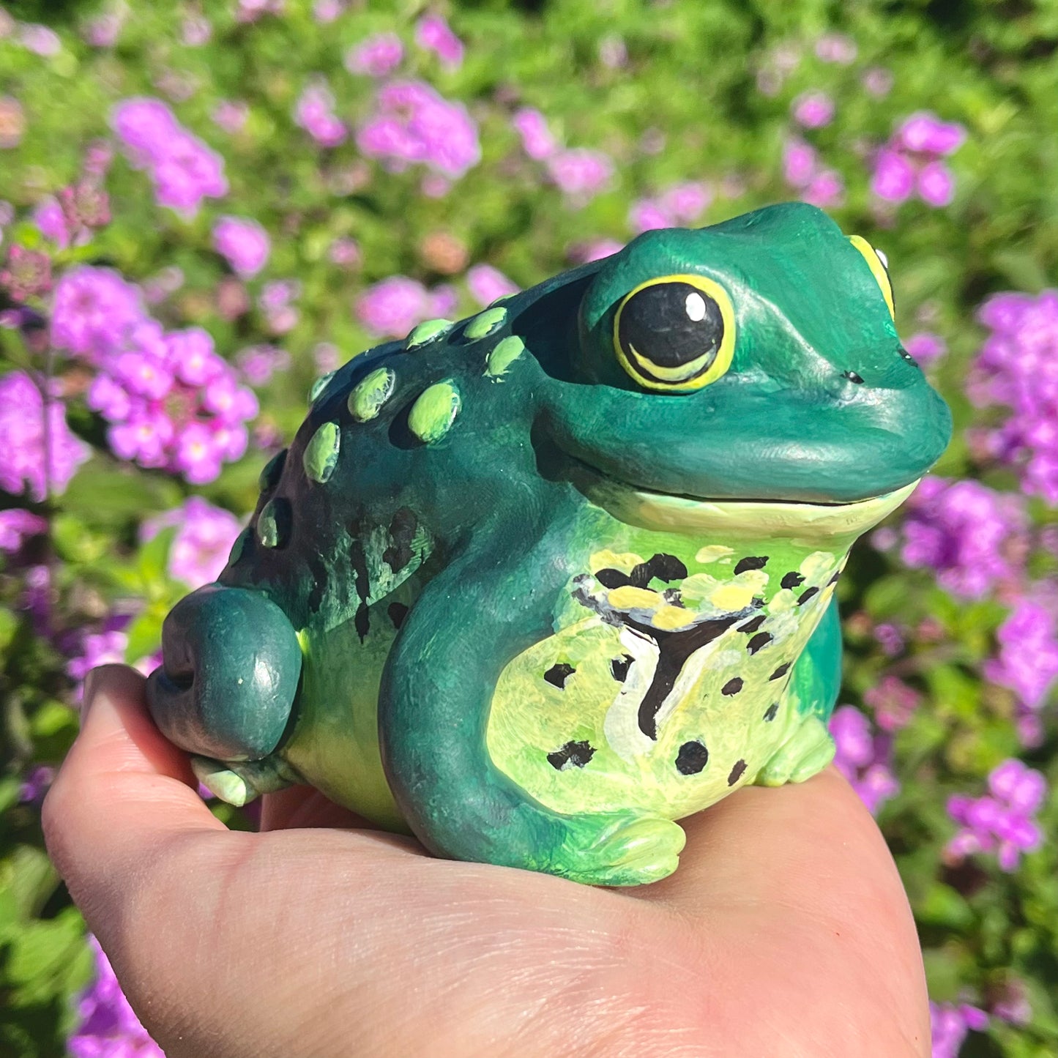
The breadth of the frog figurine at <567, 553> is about 7.0 cm.
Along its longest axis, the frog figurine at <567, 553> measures 10.3 cm.
